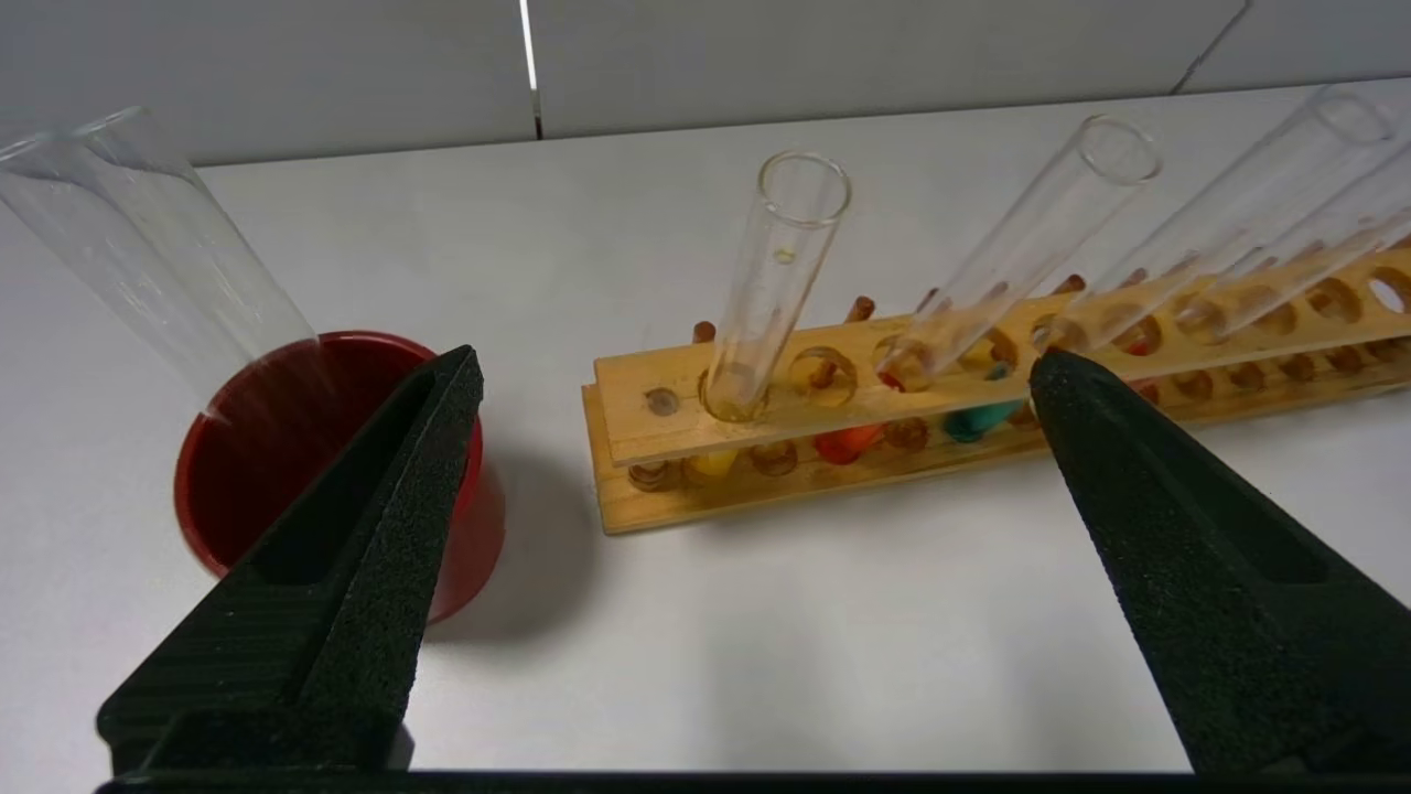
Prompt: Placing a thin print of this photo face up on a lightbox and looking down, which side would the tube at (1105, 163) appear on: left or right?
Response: right

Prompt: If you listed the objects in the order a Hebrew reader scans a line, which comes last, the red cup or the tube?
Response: the red cup

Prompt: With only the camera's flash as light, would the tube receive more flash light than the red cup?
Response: yes

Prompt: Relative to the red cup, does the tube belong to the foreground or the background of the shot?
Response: the foreground

